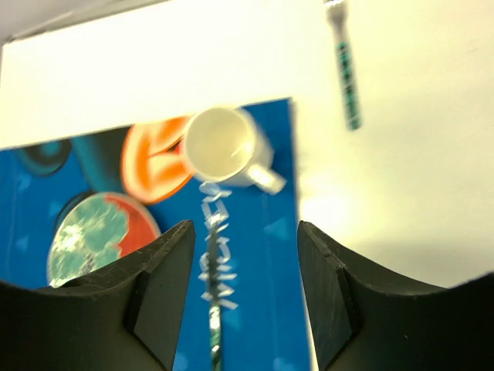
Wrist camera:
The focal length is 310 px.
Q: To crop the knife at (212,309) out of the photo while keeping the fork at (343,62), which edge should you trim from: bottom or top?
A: bottom
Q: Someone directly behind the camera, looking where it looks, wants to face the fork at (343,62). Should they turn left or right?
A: right
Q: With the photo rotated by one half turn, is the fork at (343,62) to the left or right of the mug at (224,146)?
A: left
